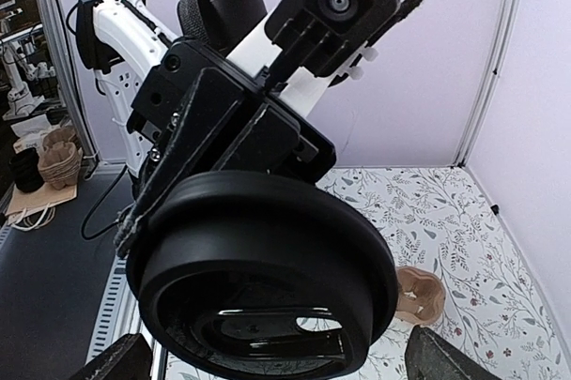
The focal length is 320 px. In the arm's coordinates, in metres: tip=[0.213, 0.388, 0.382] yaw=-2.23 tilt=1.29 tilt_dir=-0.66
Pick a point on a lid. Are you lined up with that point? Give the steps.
Lid: pixel (261, 275)
Where the gripper would land, going straight down: (275, 353)
Error right in the image ≈ -0.004 m
Error up in the image ≈ 0.007 m
Image right, in the arm's axes = (cos(yaw), sin(yaw)) = (cos(-2.23), sin(-2.23)) = (-0.612, -0.790)
Image up, in the arm's axes = (-sin(yaw), cos(yaw)) = (0.790, -0.612)
Move = error right × image right + error up × image up = -0.004 × (-0.612, -0.790) + 0.007 × (0.790, -0.612) = (0.008, -0.001) m
New position = tip + move = (0.213, 0.388) + (0.008, -0.001) = (0.221, 0.387) m
Distance to move = √(0.008² + (-0.001)²) = 0.008 m
Lined up (within 0.02 m)? 0.008 < 0.02, so yes
